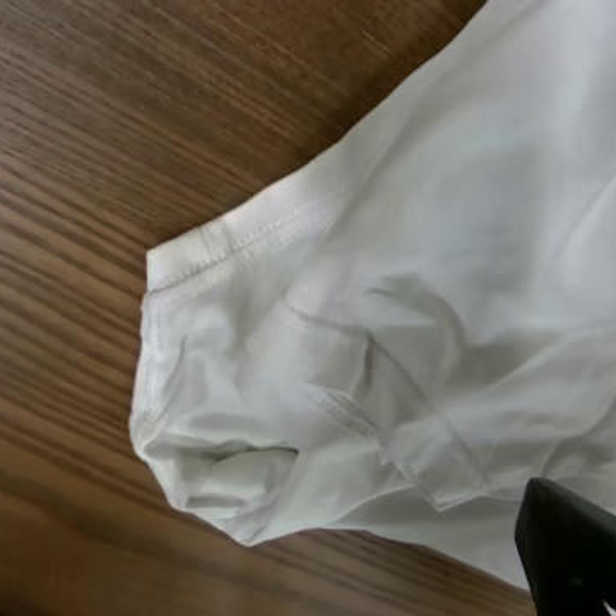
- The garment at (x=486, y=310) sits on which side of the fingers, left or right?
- Right
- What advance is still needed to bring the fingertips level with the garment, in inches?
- 4.2 in
